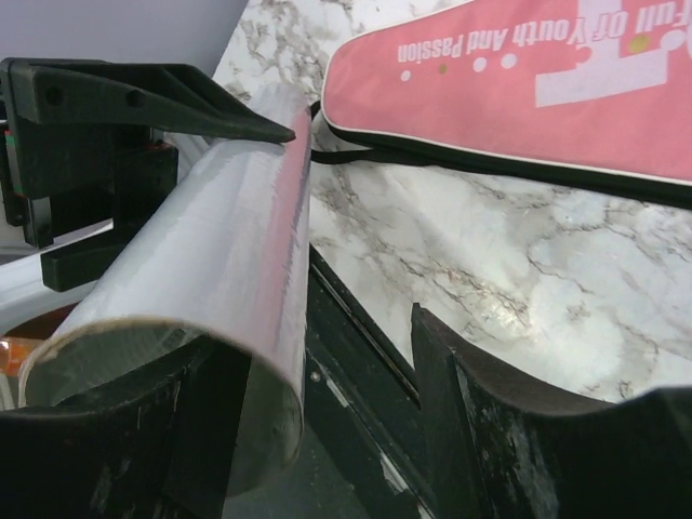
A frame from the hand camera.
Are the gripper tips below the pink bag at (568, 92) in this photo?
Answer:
Yes.
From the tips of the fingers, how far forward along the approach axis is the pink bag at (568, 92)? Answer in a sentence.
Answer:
Along the gripper's pointing direction, the pink bag lies ahead of the fingertips by 21.6 cm.
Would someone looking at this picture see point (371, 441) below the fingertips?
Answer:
Yes.
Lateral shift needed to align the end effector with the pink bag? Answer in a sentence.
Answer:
Lining my fingers up with the pink bag takes a sideways move of 17.1 cm right.
